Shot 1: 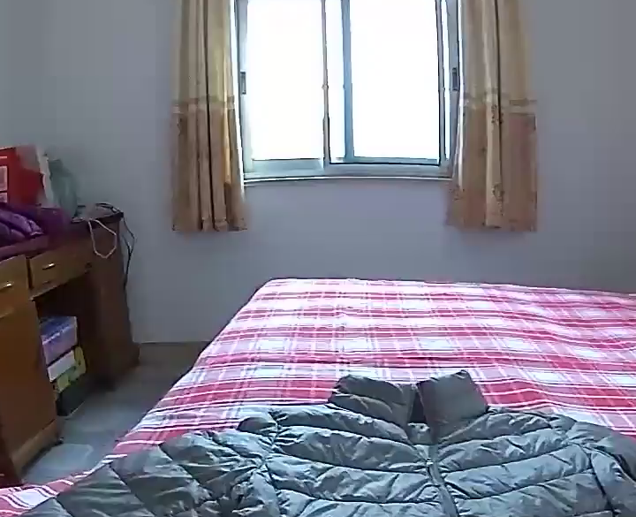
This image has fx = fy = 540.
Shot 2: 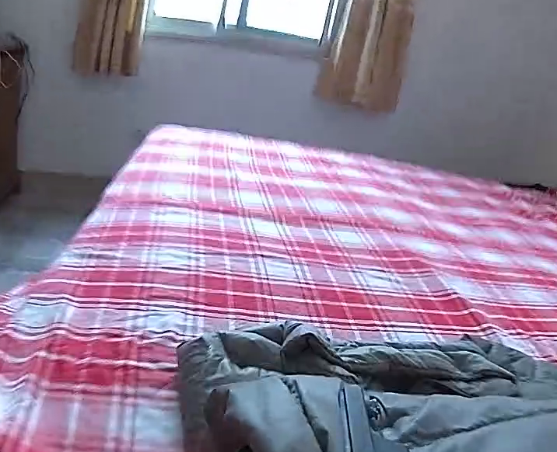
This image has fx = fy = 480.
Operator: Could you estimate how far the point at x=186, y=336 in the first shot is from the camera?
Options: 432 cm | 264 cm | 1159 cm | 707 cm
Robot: 264 cm
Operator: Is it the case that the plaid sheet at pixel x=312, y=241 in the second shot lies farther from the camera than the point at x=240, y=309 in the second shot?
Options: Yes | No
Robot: Yes
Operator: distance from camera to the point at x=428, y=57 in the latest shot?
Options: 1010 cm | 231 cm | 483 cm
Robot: 231 cm
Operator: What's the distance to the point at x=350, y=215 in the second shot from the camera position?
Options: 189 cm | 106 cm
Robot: 106 cm
